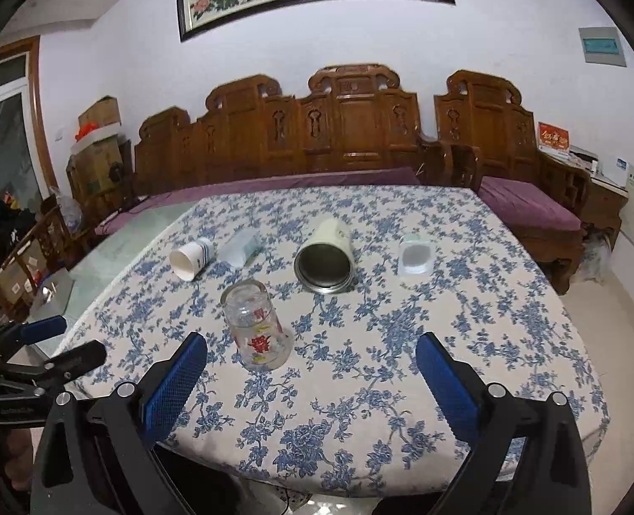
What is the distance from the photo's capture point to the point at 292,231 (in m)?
0.610

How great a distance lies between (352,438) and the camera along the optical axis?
0.709 ft

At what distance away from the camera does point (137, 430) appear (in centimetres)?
4.8

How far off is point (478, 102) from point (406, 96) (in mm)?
449

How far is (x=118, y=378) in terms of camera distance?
0.279 meters

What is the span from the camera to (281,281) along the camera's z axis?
454 millimetres

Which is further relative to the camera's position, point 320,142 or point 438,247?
point 320,142

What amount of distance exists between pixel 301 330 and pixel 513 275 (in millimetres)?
399

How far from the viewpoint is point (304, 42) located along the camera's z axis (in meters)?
1.148

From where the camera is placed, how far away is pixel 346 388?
0.881ft

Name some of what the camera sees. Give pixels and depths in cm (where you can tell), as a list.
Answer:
- cream mug (326, 258): 41.6 cm
- white paper cup (191, 258): 45.9 cm
- glass cup (259, 325)
- counter (439, 317): 34.0 cm

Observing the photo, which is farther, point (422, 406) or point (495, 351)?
point (495, 351)

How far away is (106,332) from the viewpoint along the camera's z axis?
14.28 inches

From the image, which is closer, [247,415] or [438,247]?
[247,415]

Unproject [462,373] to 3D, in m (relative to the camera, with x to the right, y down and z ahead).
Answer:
(0.053, 0.042, 0.077)

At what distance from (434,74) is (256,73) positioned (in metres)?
1.078

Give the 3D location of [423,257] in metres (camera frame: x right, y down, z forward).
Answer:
(0.178, -0.001, 0.408)

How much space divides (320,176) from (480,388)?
1.363 meters
